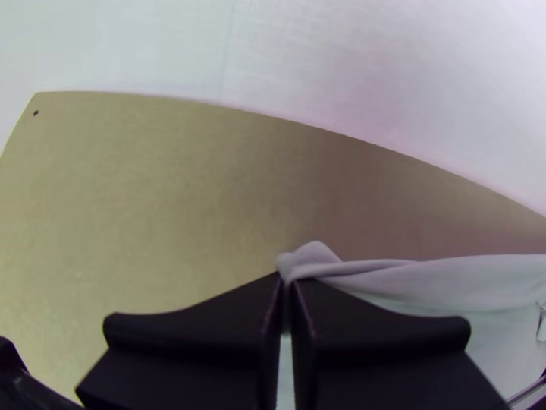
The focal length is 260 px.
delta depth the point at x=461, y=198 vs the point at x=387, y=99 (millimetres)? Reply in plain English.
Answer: With the point at x=387, y=99 set to zero depth, the point at x=461, y=198 sits at 45 mm.
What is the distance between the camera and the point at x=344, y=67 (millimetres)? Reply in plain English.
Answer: The estimated depth of the point at x=344, y=67 from the camera is 173 mm.
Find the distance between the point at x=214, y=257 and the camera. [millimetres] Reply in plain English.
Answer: The point at x=214, y=257 lies at roughly 160 mm from the camera.
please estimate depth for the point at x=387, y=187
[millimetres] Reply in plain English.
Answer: The camera sees the point at x=387, y=187 at a depth of 214 mm.
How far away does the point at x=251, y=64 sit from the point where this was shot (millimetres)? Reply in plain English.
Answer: The point at x=251, y=64 appears at a camera distance of 178 mm.
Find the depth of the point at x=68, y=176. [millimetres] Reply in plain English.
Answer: The picture puts the point at x=68, y=176 at a depth of 152 mm.
